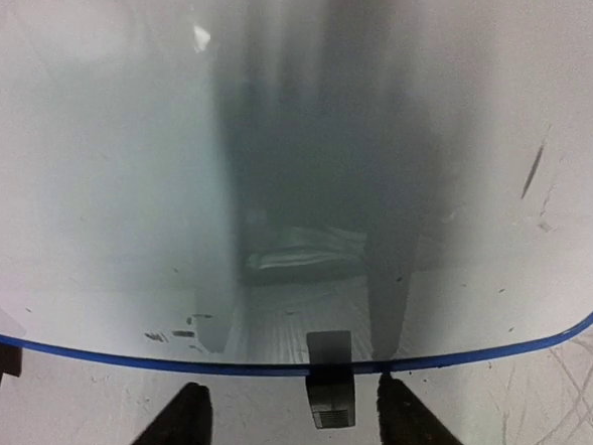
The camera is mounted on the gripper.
Operator: Is pixel x=139, y=305 out past 0.04 m from the camera?
Robot: yes
Operator: From the camera, how far is pixel x=44, y=354?
Robot: 0.126 m
Operator: What distance separates pixel x=460, y=317 from the camera?
Robot: 0.087 m
Operator: Tell me how far into the scene pixel x=353, y=253 sits, measured from the camera.
Robot: 0.070 m
Operator: Pixel x=510, y=357: less than 0.2 m from camera?
Robot: yes
Operator: Compare pixel x=104, y=233 with pixel x=528, y=91: which one is closer to the camera?
Robot: pixel x=528, y=91
Operator: What is the distance between pixel x=460, y=317 and pixel x=353, y=253, measured point to point?
Robot: 0.043 m
